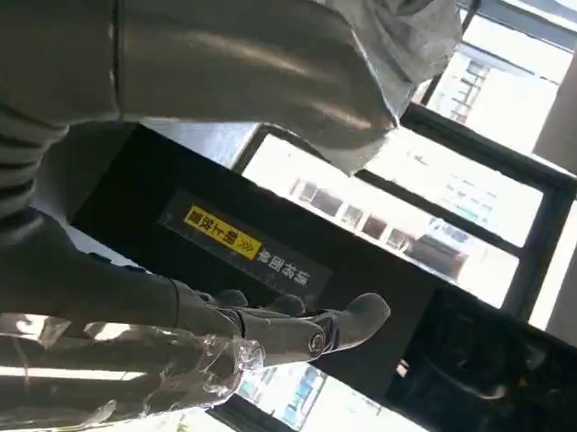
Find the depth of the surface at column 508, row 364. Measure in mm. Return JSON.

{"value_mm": 388}

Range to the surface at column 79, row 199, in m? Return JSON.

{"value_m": 0.45}

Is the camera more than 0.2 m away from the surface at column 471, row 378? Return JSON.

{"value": true}

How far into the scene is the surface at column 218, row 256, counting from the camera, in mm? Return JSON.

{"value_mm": 437}

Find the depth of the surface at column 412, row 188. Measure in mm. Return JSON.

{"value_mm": 2200}

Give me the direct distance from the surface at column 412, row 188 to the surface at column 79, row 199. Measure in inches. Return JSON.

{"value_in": 78}

